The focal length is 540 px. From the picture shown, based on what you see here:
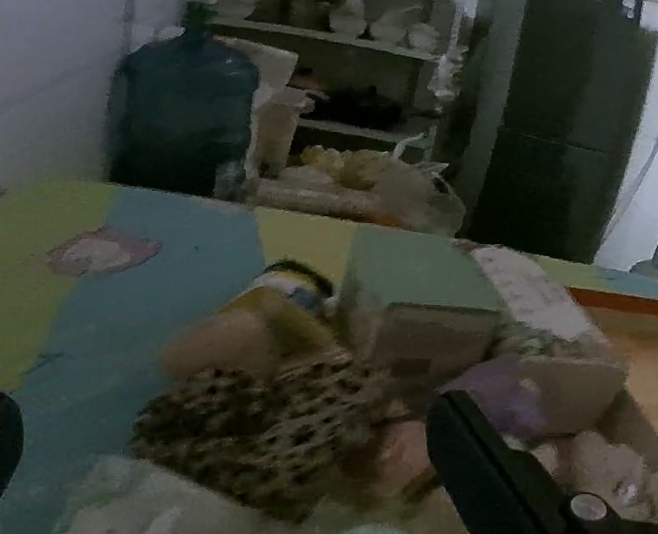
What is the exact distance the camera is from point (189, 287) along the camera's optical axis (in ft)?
1.15

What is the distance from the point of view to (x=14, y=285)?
0.999ft

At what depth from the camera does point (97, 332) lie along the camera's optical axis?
28.5 cm

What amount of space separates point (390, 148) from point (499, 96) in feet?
1.62

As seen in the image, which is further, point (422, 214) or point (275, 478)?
point (422, 214)

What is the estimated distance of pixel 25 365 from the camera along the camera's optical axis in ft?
0.80

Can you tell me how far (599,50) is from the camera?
179.3 centimetres

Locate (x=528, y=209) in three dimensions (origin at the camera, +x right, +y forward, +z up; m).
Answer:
(0.833, 2.088, 0.224)

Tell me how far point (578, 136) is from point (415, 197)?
3.963 feet

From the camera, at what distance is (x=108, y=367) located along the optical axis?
261 millimetres

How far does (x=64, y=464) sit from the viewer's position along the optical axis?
0.20 m

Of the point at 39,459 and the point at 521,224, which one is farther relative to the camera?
the point at 521,224

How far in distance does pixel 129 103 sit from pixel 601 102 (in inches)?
72.27

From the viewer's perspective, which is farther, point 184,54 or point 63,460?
point 184,54

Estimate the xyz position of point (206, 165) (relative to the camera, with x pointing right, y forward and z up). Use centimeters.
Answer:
(-23.5, 100.3, 19.8)

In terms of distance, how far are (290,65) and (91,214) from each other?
1018 millimetres

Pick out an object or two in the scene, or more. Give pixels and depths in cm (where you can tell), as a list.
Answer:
- blue water jug (180,118)
- dark fridge (554,108): 189.9 cm
- leopard-print cloth (267,421): 21.0 cm

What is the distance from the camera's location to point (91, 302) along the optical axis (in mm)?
308
